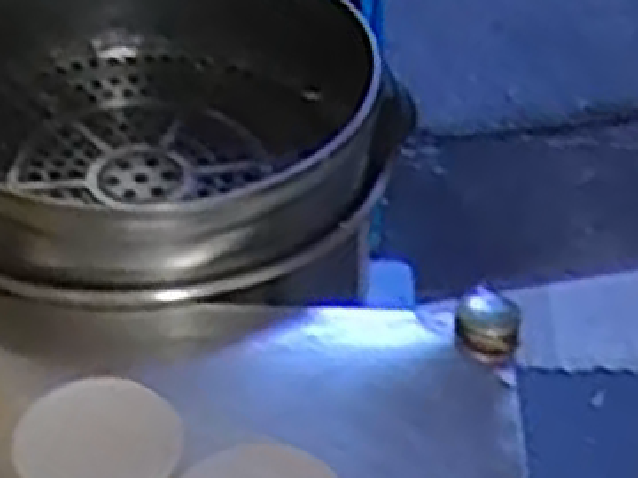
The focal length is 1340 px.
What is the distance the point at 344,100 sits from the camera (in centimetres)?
101.8

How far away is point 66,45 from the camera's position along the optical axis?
1069 millimetres

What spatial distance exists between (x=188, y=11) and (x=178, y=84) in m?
0.056

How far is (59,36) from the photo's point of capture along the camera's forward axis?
1070 millimetres

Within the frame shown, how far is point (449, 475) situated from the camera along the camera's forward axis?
740 millimetres

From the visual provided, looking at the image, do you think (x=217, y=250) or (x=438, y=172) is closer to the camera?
(x=217, y=250)

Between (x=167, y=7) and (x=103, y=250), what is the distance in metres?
0.289

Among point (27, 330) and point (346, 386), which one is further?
point (27, 330)

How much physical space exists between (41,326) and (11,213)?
0.255 ft

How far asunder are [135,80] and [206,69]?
56mm

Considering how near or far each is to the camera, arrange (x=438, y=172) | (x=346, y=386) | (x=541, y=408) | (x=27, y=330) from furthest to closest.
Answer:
1. (x=438, y=172)
2. (x=541, y=408)
3. (x=27, y=330)
4. (x=346, y=386)

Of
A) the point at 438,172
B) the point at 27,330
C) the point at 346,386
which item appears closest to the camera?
the point at 346,386

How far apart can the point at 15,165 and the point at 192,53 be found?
0.169m

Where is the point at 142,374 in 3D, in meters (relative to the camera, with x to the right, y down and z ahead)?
(-0.111, 0.085, 0.839)

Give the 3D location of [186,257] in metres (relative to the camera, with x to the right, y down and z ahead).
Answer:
(-0.081, 0.011, 0.817)

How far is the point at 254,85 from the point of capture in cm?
104.4

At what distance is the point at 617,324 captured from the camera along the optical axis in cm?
190.3

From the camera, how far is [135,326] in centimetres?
83.1

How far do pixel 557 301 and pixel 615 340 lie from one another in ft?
0.320

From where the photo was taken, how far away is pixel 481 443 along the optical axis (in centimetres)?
76.4

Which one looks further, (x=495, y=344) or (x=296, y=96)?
(x=296, y=96)

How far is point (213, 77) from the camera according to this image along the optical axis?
41.09 inches

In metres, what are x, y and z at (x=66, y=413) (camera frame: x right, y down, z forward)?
(-0.114, 0.079, 0.599)
